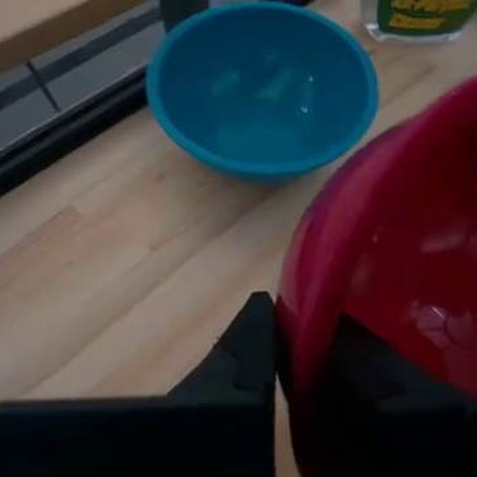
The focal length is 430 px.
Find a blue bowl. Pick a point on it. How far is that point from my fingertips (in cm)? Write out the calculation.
Where the fingertips would meet: at (304, 318), depth: about 11.0 cm
Blue bowl: at (263, 88), depth: about 34.1 cm
Ahead = object depth - fingertip depth = 34.1 - 11.0 = 23.1 cm
Right of the fingertips: about -1.1 cm
Down from the fingertips: about -14.2 cm
Distance = sqrt(ahead^2 + right^2 + down^2) = sqrt(23.1^2 + (-1.1)^2 + (-14.2)^2) = 27.1 cm
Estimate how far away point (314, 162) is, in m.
0.26
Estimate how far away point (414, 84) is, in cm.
38.6
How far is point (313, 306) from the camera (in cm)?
7.6
